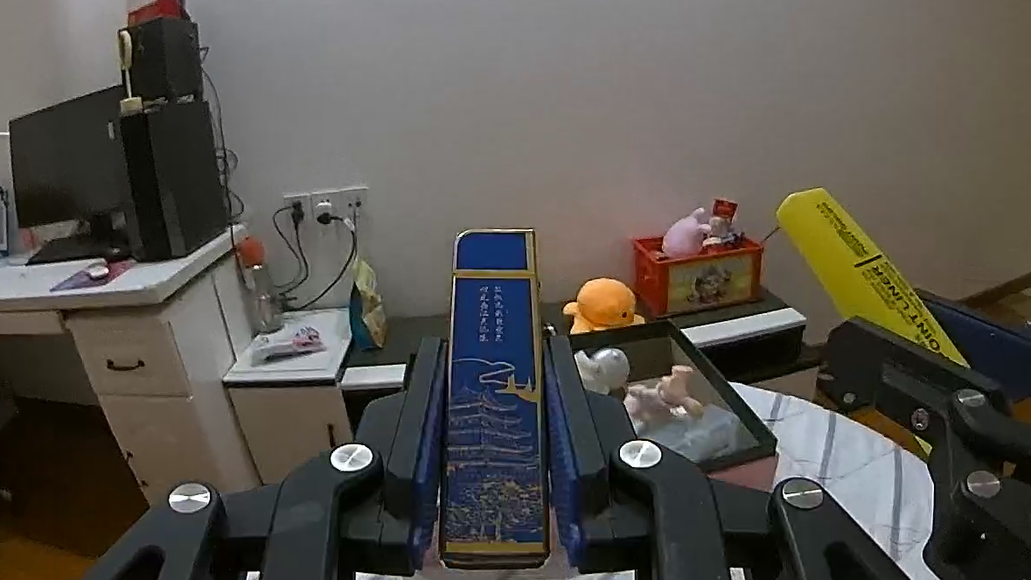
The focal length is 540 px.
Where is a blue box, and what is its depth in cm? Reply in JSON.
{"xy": [493, 441], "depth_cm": 9.5}
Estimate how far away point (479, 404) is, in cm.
10.1
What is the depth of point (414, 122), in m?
1.40
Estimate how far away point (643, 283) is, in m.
1.45
